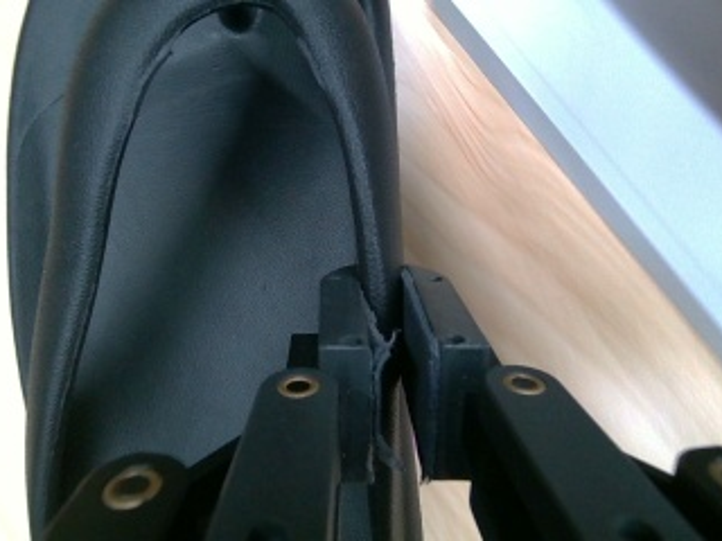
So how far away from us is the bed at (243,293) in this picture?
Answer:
Not found.
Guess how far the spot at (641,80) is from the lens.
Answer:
20.0cm.
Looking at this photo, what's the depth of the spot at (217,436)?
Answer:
13.7cm.
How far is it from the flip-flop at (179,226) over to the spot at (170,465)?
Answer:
9.8cm.
